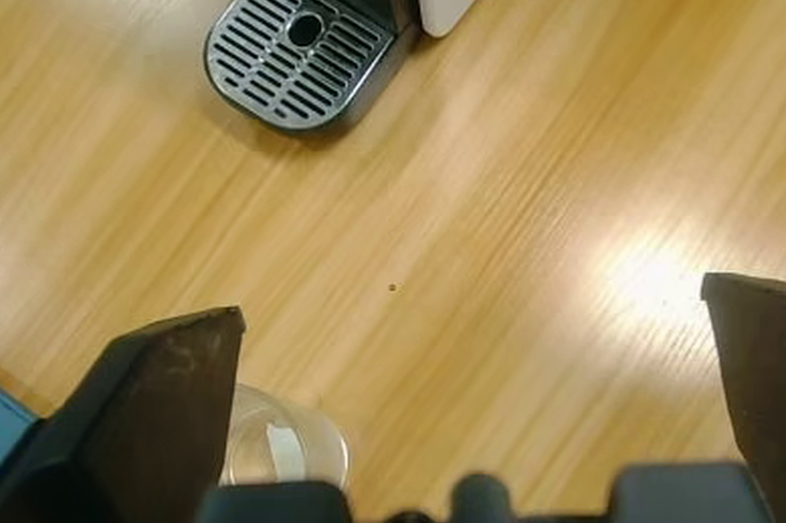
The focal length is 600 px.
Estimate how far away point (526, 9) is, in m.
0.337
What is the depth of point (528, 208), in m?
0.324
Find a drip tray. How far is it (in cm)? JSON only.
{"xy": [293, 55], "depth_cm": 30.9}
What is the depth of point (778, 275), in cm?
31.7
